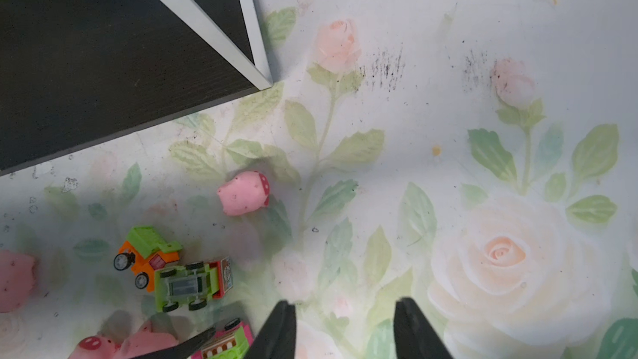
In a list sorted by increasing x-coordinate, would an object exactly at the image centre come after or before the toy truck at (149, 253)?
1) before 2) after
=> 2)
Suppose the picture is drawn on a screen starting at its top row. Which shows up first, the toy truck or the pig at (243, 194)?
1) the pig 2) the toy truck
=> 1)
